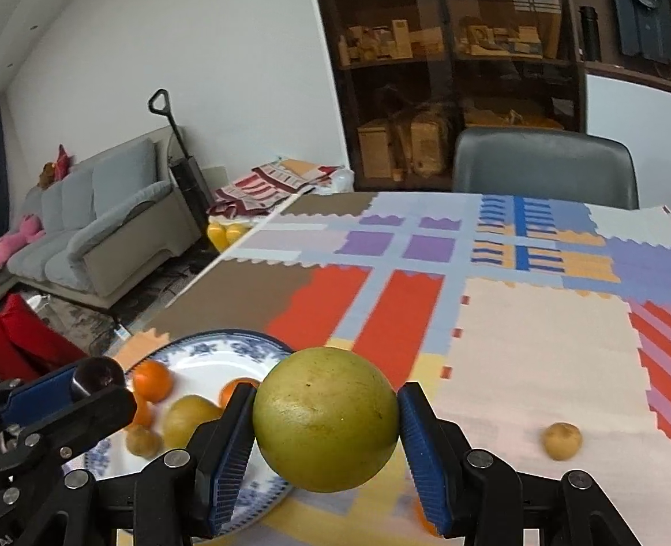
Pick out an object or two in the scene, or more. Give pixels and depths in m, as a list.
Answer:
- small brown fruit [562, 441]: 0.174 m
- colourful patchwork cloth [542, 325]: 0.292 m
- plate [201, 354]: 0.328 m
- large yellow-green fruit [326, 420]: 0.091 m

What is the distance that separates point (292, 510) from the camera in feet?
0.63

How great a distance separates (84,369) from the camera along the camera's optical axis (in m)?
0.12

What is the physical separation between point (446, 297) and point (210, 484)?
1.051ft

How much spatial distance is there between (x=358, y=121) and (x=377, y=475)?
4.142ft

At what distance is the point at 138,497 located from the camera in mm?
56

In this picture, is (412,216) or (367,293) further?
(412,216)

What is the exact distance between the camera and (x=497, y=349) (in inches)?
11.06

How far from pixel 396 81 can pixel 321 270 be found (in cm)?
101.5

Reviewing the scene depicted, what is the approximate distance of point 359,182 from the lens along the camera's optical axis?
135.9cm

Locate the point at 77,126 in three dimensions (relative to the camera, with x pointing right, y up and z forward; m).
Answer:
(-2.148, 1.280, 2.230)

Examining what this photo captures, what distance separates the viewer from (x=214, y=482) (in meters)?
0.07

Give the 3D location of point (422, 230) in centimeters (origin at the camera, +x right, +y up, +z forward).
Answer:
(12.2, 5.9, 48.6)

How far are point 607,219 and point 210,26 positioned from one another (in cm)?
189.6

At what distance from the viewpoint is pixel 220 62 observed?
1.55 m

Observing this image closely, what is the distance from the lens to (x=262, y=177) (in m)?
1.56

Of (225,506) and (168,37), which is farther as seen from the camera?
(168,37)

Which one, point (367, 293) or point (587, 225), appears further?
point (587, 225)
